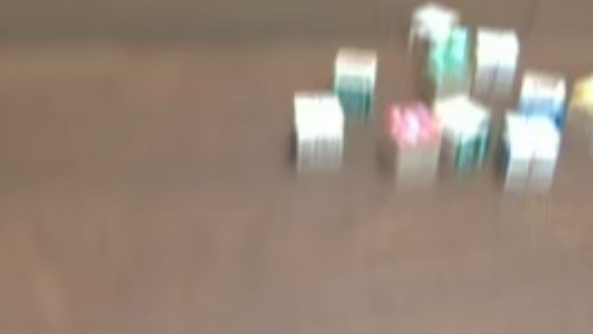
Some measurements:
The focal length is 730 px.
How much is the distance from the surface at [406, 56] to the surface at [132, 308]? 33.8cm
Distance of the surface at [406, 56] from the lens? 60.9cm
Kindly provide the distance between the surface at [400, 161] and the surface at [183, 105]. 17.0cm
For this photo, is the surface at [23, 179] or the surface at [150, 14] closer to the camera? the surface at [23, 179]
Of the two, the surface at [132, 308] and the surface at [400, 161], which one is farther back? the surface at [400, 161]
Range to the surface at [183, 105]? 53.6cm
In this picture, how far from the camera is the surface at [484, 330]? 36.9cm
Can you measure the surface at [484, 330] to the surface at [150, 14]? 39.0cm
